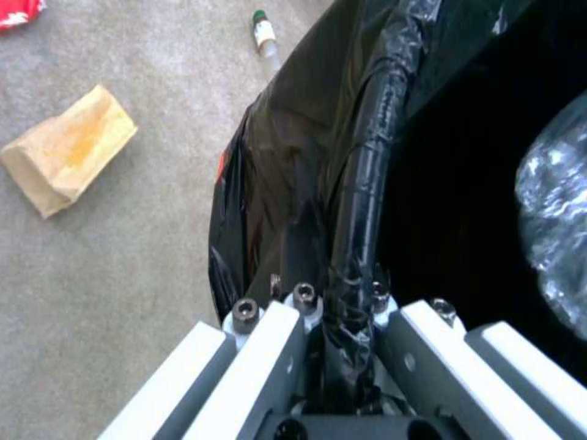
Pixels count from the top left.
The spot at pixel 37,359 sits 381 mm from the camera.
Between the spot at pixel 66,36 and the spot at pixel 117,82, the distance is 95 mm.
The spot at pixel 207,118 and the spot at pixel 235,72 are 160 mm apart.
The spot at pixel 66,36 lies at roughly 530 mm from the camera.
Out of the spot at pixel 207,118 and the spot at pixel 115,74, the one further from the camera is the spot at pixel 207,118.
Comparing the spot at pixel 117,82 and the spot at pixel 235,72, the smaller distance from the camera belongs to the spot at pixel 117,82.
